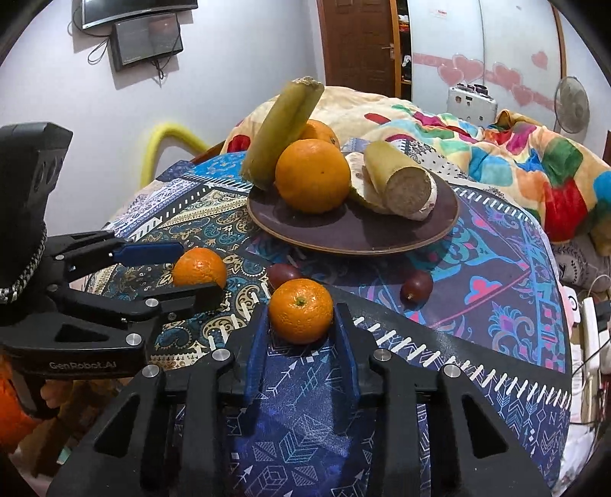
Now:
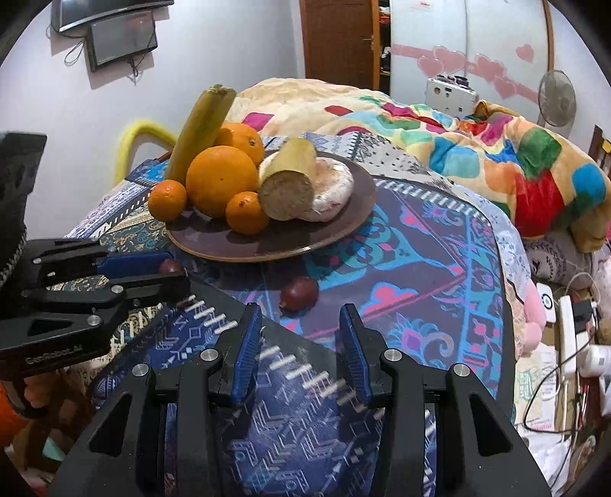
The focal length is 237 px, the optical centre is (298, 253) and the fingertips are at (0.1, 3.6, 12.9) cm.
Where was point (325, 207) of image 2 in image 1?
[426, 206]
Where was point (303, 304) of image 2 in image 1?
[425, 295]
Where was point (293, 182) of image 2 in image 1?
[415, 179]
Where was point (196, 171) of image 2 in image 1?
[290, 163]
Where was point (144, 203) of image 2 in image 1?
[200, 198]
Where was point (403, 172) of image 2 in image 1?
[462, 179]
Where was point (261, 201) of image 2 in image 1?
[371, 196]
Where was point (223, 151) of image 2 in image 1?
[321, 145]
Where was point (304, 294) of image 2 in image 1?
[426, 286]
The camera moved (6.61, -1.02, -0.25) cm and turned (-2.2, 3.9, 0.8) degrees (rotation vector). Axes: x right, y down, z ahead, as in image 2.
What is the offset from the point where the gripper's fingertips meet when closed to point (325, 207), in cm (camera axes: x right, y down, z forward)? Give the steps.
In image 1: (426, 206)
Lens distortion: too large to triangulate
Depth by eye: about 16.7 cm
Right of the camera = (x - centre x) * depth / focal length = (325 - 298) * 16.7 / 237 = 1.9 cm
Down from the camera = (y - centre y) * depth / focal length = (207 - 253) * 16.7 / 237 = -3.2 cm
From the fingertips = (right, down, depth) - fingertips = (1.9, -3.2, 16.7) - (0.1, 3.6, 12.9) = (1.8, -6.8, 3.8) cm
Between the fingers? no
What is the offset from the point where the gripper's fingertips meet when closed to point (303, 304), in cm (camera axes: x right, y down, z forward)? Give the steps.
In image 1: (425, 295)
Lens distortion: too large to triangulate
Depth by eye: about 13.6 cm
Right of the camera = (x - centre x) * depth / focal length = (303 - 298) * 13.6 / 237 = 0.3 cm
Down from the camera = (y - centre y) * depth / focal length = (304 - 253) * 13.6 / 237 = 2.9 cm
From the fingertips = (right, down, depth) - fingertips = (0.3, 2.9, 13.6) - (0.1, 3.6, 12.9) = (0.2, -0.7, 0.7) cm
Between the fingers? maybe
